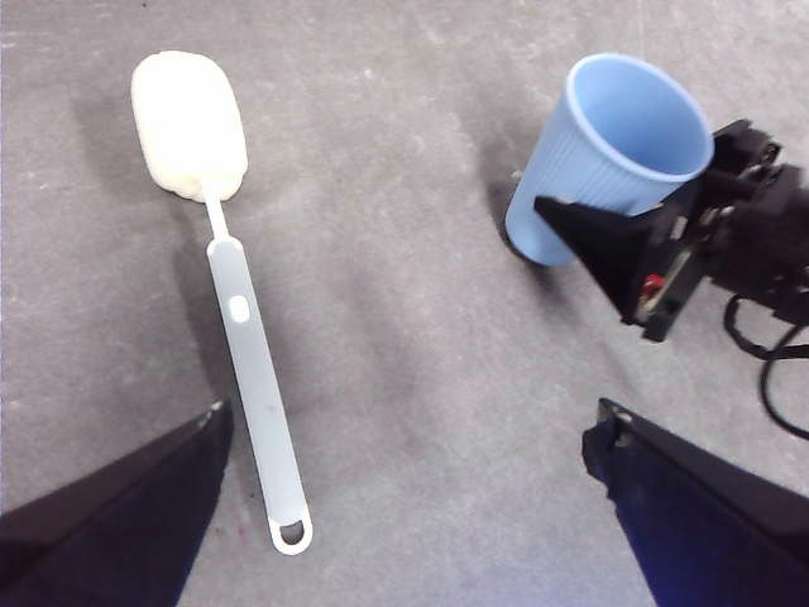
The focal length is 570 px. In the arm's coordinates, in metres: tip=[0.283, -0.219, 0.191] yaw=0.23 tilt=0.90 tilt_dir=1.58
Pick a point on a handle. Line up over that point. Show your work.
Handle: at (285, 502)
Spot straight below the gripper: (319, 532)
Offset right in the picture ≈ -0.019 m
Offset up in the picture ≈ 0.012 m
Picture right, in the arm's axes = (cos(yaw), sin(yaw)) = (cos(0.23), sin(0.23)) = (0.974, 0.228)
Picture up, in the arm's axes = (-sin(yaw), cos(yaw)) = (-0.228, 0.974)
Move = offset right × picture right + offset up × picture up = -0.019 × (0.974, 0.228) + 0.012 × (-0.228, 0.974) = (-0.021, 0.007) m
New position = tip + move = (0.283, -0.219) + (-0.021, 0.007) = (0.262, -0.212) m
Length of the move = √((-0.021)² + 0.007²) = 0.022 m
Already lined up (within 0.02 m)? 0.022 ≥ 0.02, so no
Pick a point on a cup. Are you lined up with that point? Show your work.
Cup: at (625, 138)
Spot straight below the gripper: (319, 532)
Offset right in the picture ≈ 0.160 m
Offset up in the picture ≈ 0.219 m
Picture right, in the arm's axes = (cos(yaw), sin(yaw)) = (cos(0.23), sin(0.23)) = (0.974, 0.228)
Picture up, in the arm's axes = (-sin(yaw), cos(yaw)) = (-0.228, 0.974)
Move = offset right × picture right + offset up × picture up = 0.160 × (0.974, 0.228) + 0.219 × (-0.228, 0.974) = (0.106, 0.250) m
New position = tip + move = (0.283, -0.219) + (0.106, 0.250) = (0.389, 0.031) m
Length of the move = √(0.106² + 0.250²) = 0.272 m
Lined up (within 0.02 m)? 0.272 ≥ 0.02, so no
